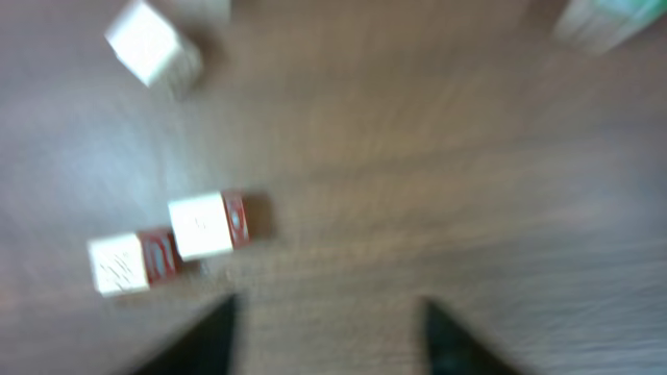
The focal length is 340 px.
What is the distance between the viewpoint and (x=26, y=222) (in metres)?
0.229

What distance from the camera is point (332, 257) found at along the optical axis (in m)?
0.204

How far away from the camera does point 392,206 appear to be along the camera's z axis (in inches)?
7.93

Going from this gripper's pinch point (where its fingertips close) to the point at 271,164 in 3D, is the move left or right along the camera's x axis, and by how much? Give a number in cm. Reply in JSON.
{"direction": "left", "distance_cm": 3.6}

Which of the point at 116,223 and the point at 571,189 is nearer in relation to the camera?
the point at 571,189

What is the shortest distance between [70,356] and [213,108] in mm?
191

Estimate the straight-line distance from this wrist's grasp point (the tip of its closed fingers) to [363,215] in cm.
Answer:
11.2

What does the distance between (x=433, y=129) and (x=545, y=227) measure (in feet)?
0.277

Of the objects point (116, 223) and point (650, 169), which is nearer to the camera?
point (650, 169)

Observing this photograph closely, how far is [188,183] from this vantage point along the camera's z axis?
0.216 meters

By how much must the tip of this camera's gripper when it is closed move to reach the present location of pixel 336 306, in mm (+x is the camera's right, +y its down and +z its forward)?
(4, 38, 109)

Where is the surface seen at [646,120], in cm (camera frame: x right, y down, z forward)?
(17.6, -3.7, 18.6)

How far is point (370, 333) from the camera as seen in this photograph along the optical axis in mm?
201

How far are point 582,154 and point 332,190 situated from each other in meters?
0.143

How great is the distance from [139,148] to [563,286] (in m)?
0.271

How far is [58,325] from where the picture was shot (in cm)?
22.4

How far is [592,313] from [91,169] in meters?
0.320

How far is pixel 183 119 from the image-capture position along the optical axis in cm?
21.8

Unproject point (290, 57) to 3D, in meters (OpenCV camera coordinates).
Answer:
(-0.025, -0.081, 0.211)

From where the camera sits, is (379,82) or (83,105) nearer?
(379,82)

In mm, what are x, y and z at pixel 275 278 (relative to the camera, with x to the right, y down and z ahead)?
(-34, 57, 208)

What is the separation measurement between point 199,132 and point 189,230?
6.8cm

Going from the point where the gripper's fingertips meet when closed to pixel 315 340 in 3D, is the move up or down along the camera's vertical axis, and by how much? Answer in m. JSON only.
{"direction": "down", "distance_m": 0.058}

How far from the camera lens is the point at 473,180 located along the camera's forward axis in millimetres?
196

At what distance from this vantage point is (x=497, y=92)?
19.6 centimetres
